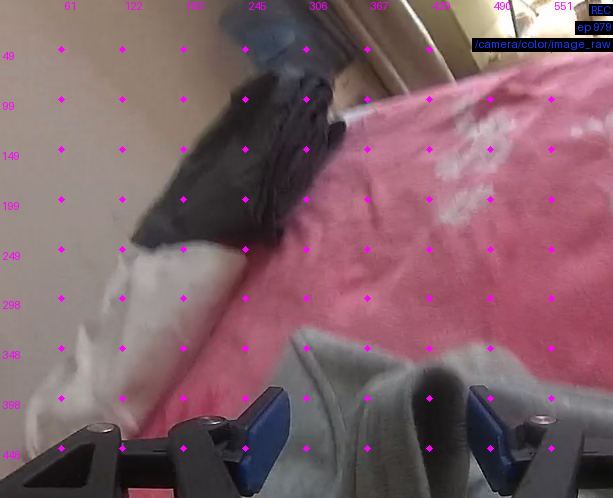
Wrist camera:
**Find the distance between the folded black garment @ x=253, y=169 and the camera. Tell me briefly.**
It's roughly 489 mm from the lens.

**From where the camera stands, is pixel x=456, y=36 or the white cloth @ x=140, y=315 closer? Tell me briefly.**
The white cloth @ x=140, y=315, I think.

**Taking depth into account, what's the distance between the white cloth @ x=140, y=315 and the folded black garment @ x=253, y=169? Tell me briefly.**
Somewhere around 178 mm.

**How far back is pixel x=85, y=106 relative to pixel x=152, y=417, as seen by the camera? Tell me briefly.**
Depth difference is 838 mm.

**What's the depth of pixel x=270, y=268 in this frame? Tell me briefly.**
Around 464 mm.

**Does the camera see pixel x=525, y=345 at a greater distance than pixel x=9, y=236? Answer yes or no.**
No.

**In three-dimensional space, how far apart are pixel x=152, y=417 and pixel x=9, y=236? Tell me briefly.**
982 mm

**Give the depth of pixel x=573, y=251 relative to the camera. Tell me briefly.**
Around 241 mm.

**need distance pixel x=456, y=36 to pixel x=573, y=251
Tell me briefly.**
About 1644 mm.

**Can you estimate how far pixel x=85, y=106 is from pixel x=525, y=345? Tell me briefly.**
That's roughly 1326 mm.

